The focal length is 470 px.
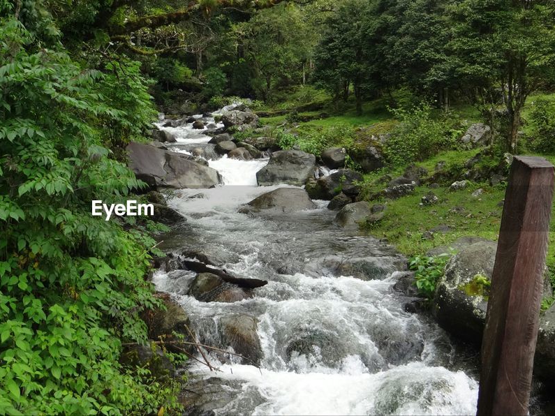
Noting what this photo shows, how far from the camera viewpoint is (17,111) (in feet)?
15.7

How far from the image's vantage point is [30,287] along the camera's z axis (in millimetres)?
4705

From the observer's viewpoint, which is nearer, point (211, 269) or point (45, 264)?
point (45, 264)

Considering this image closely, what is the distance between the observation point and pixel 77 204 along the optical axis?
5364 millimetres

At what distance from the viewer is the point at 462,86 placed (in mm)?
20767

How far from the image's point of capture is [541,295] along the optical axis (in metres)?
3.40

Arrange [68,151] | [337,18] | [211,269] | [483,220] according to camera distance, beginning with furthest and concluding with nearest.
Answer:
[337,18] > [483,220] > [211,269] > [68,151]

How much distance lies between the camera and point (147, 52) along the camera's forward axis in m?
11.9

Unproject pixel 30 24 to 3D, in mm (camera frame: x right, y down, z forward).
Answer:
(-3920, -2921, 7036)

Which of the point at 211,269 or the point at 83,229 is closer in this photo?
the point at 83,229

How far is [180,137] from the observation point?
1135 inches

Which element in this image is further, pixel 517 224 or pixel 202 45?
pixel 202 45

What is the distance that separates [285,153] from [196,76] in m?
25.8

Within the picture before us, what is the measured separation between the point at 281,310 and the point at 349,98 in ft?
94.6

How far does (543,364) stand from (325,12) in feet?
110

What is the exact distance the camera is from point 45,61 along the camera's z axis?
5114 millimetres

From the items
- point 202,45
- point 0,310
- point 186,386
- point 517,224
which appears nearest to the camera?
point 517,224

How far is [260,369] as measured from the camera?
7.58m

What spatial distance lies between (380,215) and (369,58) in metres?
17.7

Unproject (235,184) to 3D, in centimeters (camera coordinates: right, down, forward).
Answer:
(-190, -104, 2086)

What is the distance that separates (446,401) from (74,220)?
18.3 ft

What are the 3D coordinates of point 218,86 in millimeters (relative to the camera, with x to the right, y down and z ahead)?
(-5258, -10661, 40982)

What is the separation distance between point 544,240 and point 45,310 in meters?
4.66
